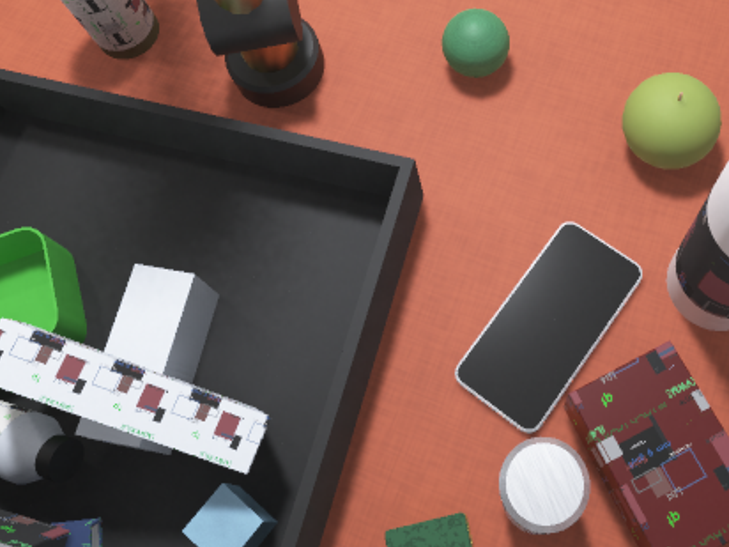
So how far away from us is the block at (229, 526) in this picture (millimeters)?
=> 613 millimetres
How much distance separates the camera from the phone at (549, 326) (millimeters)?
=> 649 millimetres
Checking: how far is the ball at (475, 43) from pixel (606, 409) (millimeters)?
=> 311 millimetres
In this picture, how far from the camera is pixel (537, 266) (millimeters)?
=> 664 millimetres
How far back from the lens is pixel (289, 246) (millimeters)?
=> 708 millimetres
